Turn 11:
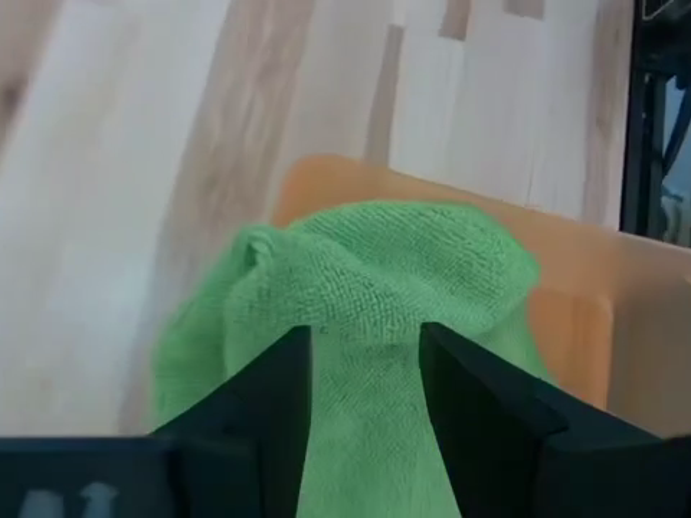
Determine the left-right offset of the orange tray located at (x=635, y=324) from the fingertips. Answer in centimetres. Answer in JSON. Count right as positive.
{"right_cm": 14.1}

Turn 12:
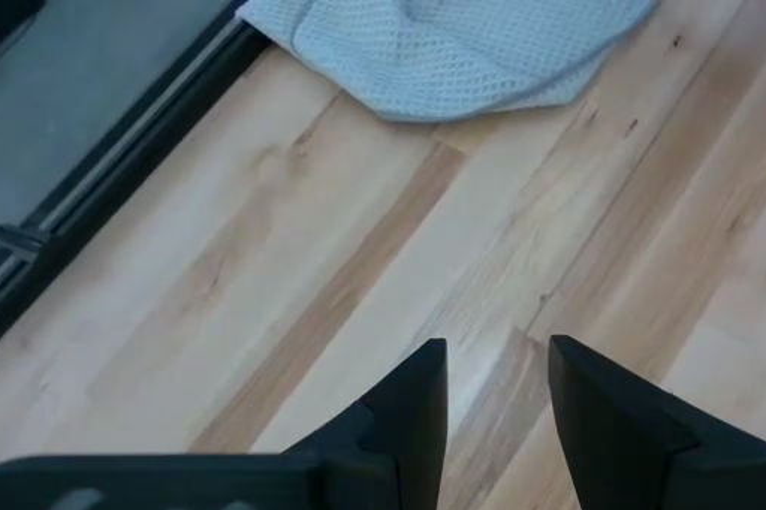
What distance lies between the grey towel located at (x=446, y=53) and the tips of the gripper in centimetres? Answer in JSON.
{"result_cm": 31.4}

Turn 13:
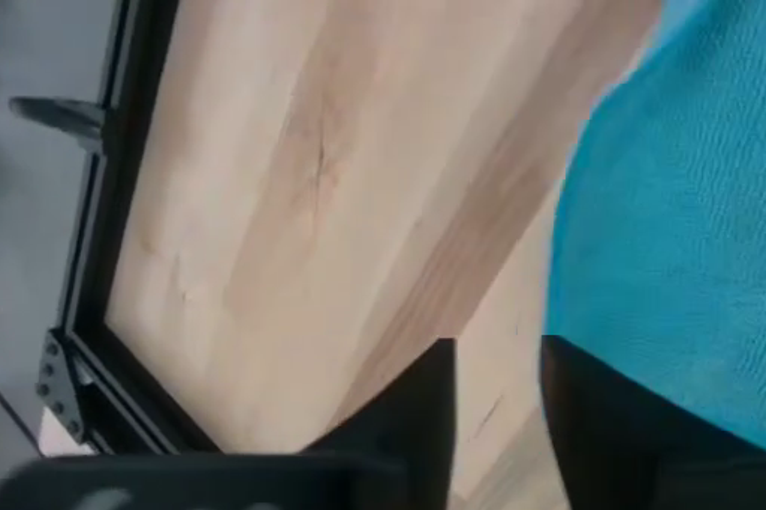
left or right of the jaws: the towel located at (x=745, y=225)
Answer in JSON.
{"result": "right"}

